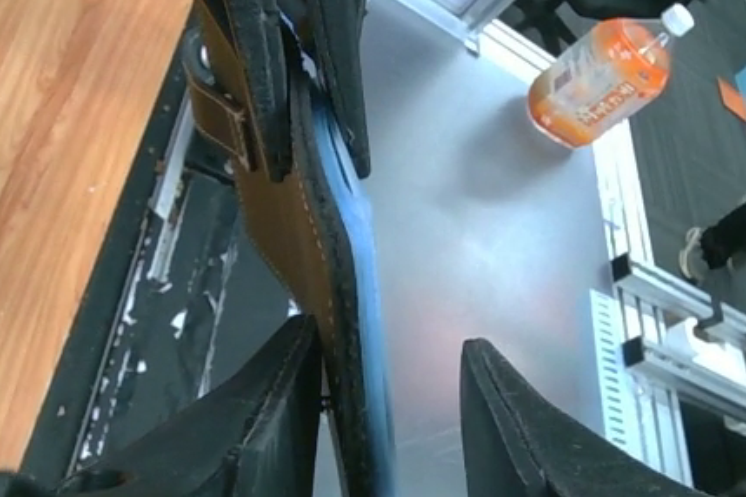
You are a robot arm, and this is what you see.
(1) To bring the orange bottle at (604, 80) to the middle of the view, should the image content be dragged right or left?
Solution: Left.
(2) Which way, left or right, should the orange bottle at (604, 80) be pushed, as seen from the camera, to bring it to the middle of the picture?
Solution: Left.
